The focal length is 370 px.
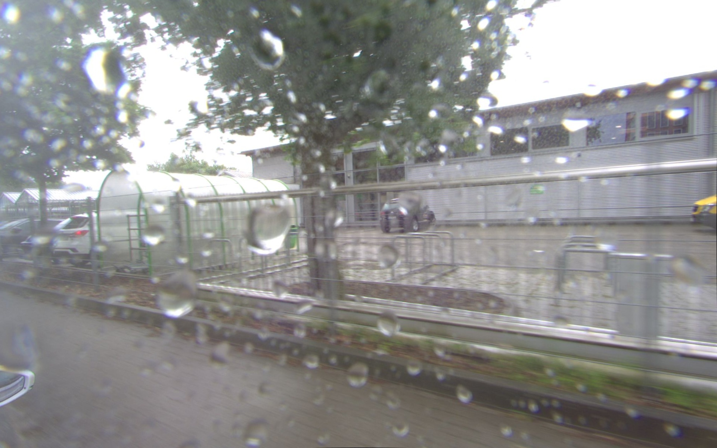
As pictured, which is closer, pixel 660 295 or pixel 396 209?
pixel 660 295

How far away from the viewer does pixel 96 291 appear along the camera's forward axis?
20.5ft

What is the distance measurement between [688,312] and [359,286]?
455cm

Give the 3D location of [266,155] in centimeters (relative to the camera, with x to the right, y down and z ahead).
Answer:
(-821, -640, 3244)

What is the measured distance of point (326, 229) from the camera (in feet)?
11.7

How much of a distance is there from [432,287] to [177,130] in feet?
15.7

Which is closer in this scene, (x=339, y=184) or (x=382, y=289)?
(x=339, y=184)

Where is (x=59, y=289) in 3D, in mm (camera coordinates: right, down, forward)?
(-5320, 1008, 6513)

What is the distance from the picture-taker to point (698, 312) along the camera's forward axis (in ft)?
15.9

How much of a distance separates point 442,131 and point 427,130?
0.15 meters

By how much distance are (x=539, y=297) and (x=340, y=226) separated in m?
3.89

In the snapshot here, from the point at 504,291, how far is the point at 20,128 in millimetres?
11233

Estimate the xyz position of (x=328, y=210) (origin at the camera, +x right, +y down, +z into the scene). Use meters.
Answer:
(-0.29, -0.19, 3.55)

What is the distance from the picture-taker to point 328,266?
3.56 m

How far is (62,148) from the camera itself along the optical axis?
8515 millimetres

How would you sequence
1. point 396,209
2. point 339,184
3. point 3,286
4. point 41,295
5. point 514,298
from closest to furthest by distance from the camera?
point 396,209 < point 339,184 < point 514,298 < point 41,295 < point 3,286

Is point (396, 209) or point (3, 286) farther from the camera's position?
point (3, 286)

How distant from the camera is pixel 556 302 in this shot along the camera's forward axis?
17.9 ft

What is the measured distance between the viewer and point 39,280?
24.8 ft

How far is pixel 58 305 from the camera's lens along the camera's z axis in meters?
6.20

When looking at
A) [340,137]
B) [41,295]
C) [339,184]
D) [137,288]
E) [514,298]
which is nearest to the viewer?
[339,184]

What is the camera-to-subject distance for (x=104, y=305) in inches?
216

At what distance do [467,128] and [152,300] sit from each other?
16.3 ft
